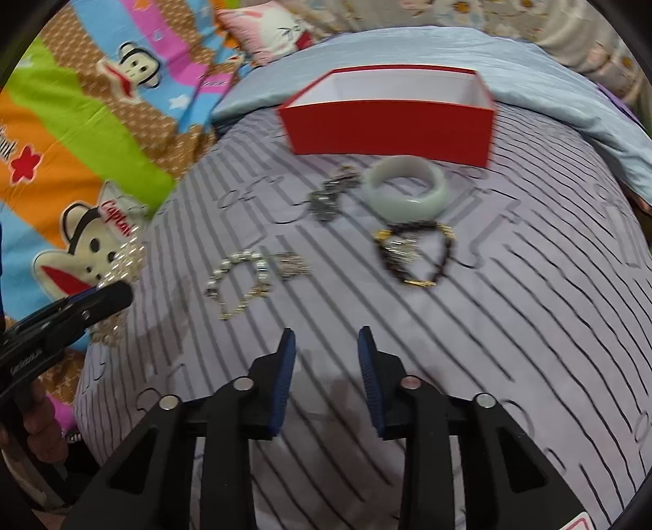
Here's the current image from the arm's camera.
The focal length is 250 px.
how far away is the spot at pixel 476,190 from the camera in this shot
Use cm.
18.8cm

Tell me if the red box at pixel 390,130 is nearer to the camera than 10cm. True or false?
false

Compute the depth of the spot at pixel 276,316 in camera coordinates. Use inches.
7.0in

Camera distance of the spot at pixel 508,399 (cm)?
10.6cm

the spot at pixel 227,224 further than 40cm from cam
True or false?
false

